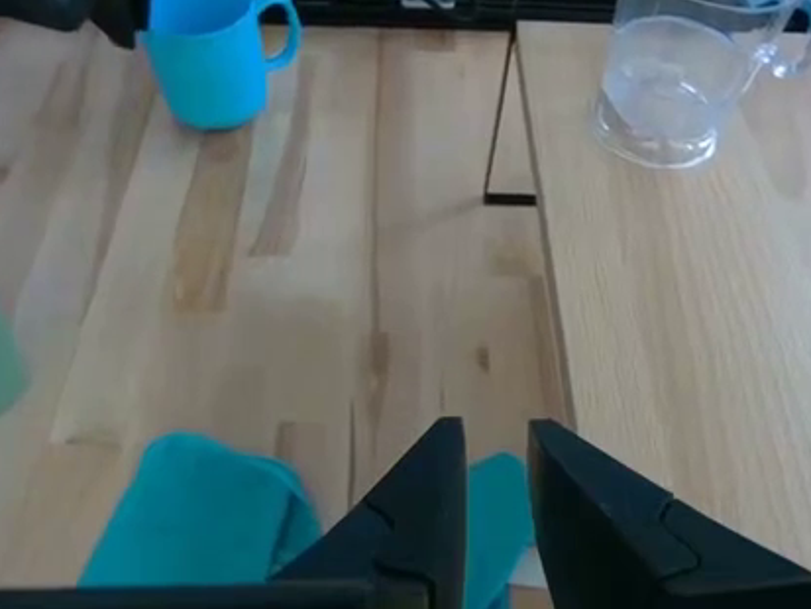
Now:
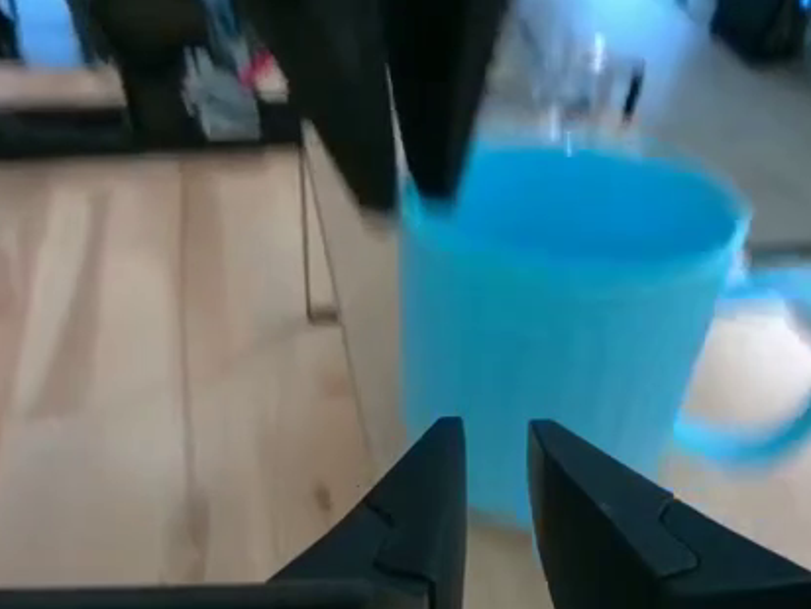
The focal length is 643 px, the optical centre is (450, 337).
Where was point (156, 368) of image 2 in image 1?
[351, 225]
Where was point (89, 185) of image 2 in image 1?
[299, 53]
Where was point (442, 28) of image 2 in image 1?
moved
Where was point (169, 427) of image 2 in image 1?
[361, 277]
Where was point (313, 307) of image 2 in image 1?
[490, 190]
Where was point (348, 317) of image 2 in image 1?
[546, 204]
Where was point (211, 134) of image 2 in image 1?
[408, 7]
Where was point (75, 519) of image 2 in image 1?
[286, 340]
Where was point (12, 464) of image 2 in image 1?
[239, 288]
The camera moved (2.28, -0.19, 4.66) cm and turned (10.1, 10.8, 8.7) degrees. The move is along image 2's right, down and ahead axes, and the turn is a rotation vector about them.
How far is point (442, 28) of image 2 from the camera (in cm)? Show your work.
Match in image 1: it moved, so can't triangulate
Estimated depth ≈ 13.5 cm
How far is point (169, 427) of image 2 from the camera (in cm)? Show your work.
Match in image 1: (361, 277)
Lens distortion: small
Without the rotation = (361, 277) rotated by (-10.1, -10.8, -8.7) degrees = (233, 415)
Parallax in x = 233 - 169 = 64 px
Pixels from centre = 233 - 450 = -217 px
Depth = (focal length · move right - pixels from centre · move ahead) / parallax = (643 · 2.28 - (-217) · 4.66) / 64 = (1466.04 - (-1011.22)) / 64 = 2477.26 / 64 = 38.7 cm
